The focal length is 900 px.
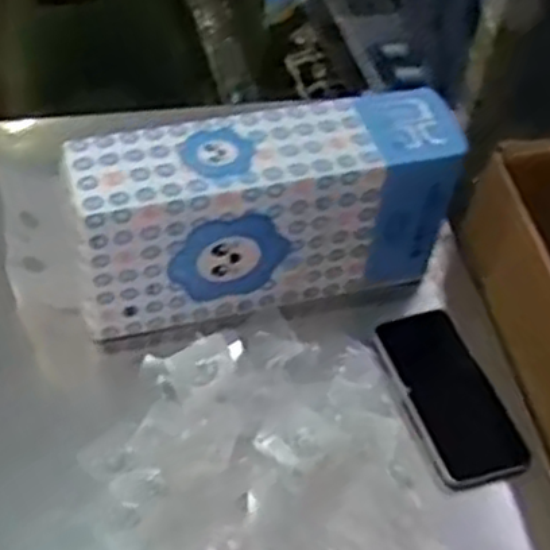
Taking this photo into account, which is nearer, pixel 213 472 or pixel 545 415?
pixel 213 472

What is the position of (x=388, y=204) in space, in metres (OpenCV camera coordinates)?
(0.103, -0.064, 0.825)

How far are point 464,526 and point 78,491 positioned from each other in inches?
11.64

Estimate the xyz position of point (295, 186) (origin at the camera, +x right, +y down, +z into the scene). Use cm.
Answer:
(1.6, -6.9, 71.5)

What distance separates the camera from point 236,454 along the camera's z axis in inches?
27.23

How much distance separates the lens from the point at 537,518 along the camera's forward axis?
0.70 m

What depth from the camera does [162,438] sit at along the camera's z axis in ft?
2.34

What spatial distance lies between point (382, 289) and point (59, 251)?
30.3cm

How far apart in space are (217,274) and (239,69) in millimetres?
1378

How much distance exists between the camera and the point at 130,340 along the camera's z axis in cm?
79.1

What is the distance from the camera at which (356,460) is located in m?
0.70

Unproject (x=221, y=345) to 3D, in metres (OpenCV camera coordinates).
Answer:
(-0.046, 0.060, 0.769)

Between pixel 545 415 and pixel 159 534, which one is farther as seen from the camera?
pixel 545 415

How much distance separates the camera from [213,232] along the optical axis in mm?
728

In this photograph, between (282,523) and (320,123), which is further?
(320,123)

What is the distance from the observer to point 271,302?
806 millimetres

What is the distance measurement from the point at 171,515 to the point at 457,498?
21.8cm

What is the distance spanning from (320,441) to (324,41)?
1.56 meters

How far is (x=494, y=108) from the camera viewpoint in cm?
127.3

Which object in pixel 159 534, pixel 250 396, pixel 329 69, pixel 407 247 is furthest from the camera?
pixel 329 69

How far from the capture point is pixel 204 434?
0.71 meters

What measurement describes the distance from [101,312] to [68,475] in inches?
5.52

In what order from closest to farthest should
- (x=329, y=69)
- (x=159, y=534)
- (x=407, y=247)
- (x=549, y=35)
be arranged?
(x=159, y=534)
(x=407, y=247)
(x=549, y=35)
(x=329, y=69)
